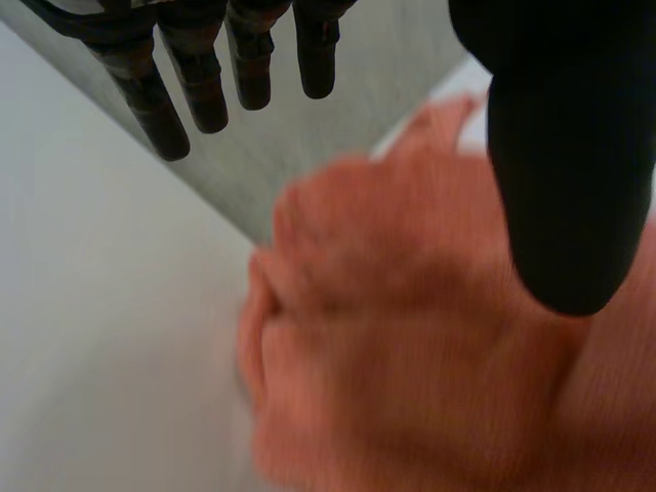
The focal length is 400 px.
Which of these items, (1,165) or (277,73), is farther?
(277,73)

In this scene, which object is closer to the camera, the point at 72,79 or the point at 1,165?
the point at 1,165

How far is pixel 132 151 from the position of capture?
1.555 ft

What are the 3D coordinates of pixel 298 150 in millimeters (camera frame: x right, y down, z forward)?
(-42, -137, 553)

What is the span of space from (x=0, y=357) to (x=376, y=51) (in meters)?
0.506

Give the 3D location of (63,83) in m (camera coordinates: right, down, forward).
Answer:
(-0.304, -0.189, 0.455)

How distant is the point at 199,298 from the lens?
1.197 ft

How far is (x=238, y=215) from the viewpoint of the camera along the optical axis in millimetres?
570

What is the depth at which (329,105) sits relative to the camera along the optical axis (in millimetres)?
539

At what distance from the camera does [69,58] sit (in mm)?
471

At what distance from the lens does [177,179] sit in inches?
20.18

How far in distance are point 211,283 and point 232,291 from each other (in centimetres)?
2.5

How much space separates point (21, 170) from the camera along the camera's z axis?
0.321m

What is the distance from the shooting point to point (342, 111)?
0.545 metres

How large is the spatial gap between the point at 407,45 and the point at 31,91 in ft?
1.436

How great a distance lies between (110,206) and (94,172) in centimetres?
4.7

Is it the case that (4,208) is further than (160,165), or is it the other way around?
(160,165)
